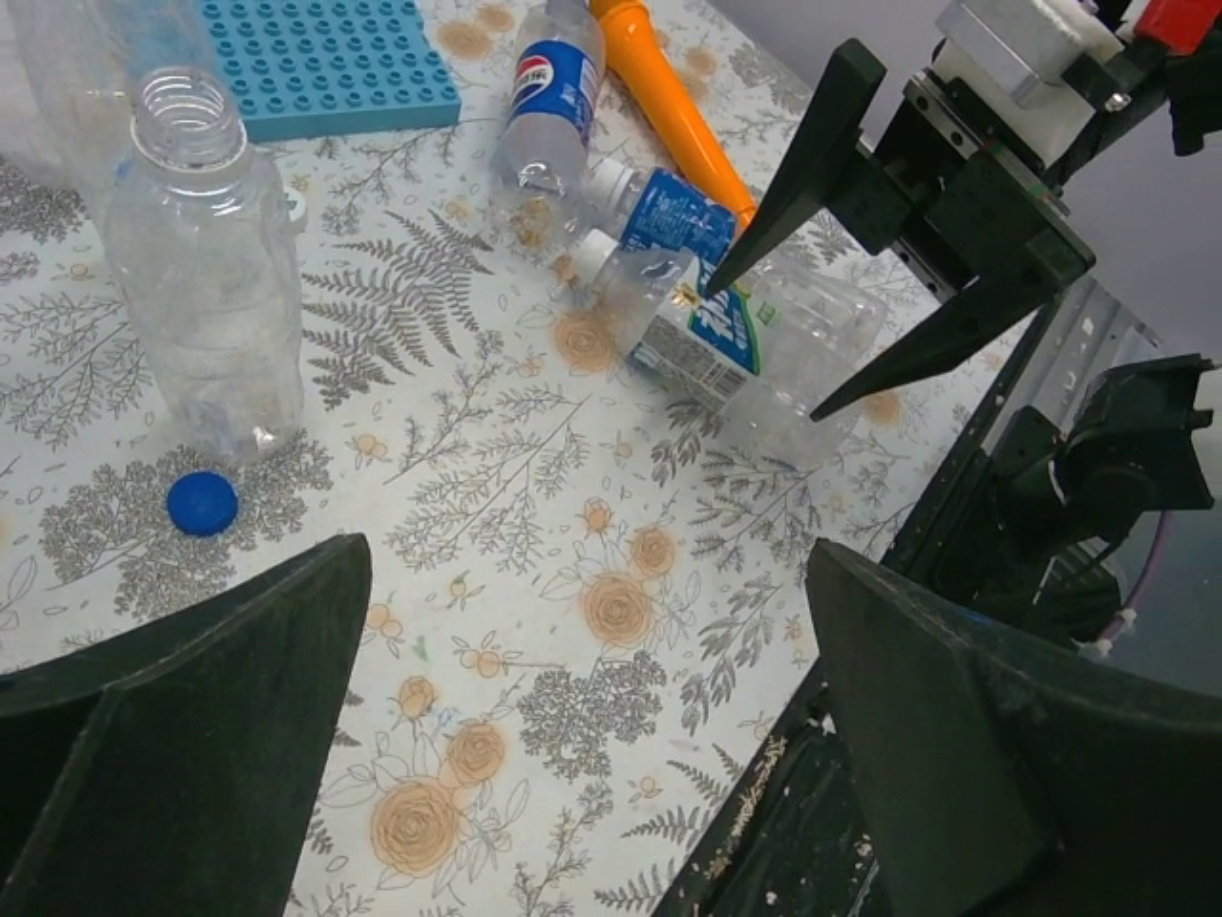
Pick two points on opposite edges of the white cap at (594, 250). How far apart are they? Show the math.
Actual span ~ 3.2 cm
Edges: (575, 277), (606, 234)
Span in the image = sqrt((606 - 575)**2 + (277 - 234)**2) = 53 px
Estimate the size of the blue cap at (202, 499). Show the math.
Actual span ~ 3.0 cm
Edges: (202, 472), (202, 535)
Span in the image = 535 - 472 = 63 px
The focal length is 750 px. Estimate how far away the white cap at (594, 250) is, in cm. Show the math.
Distance = focal length * actual span / span in the image = 750 * 3.2 / 53 = 45.3 cm
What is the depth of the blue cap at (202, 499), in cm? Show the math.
Distance = focal length * actual span / span in the image = 750 * 3.0 / 63 = 35.7 cm
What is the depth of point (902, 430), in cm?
53.6
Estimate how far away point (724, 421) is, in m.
0.483
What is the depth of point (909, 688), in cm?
10.2
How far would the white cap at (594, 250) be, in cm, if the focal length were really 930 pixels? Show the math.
Distance = focal length * actual span / span in the image = 930 * 3.2 / 53 = 56.2 cm
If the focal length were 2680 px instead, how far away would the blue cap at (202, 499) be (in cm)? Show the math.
Distance = focal length * actual span / span in the image = 2680 * 3.0 / 63 = 127.6 cm
